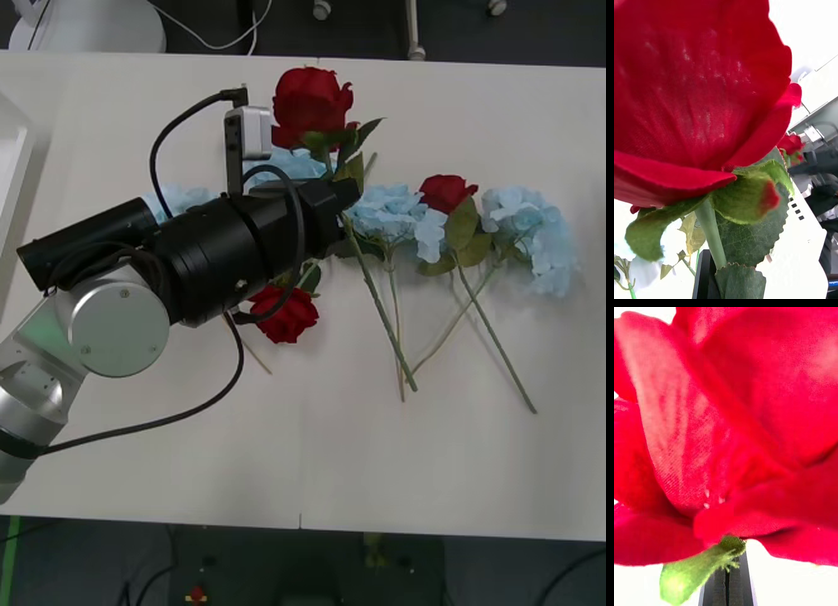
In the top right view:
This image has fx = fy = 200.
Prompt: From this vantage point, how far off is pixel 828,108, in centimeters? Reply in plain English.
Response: The depth of pixel 828,108 is 329.8 cm.

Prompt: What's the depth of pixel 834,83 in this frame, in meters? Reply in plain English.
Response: The depth of pixel 834,83 is 3.056 m.

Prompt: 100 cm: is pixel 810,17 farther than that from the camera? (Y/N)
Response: Y

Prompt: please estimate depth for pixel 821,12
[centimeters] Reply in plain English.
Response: The depth of pixel 821,12 is 242.3 cm.

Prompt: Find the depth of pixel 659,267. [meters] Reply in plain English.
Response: In camera coordinates, pixel 659,267 has a depth of 0.320 m.

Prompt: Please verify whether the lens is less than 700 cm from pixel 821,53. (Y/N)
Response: Y

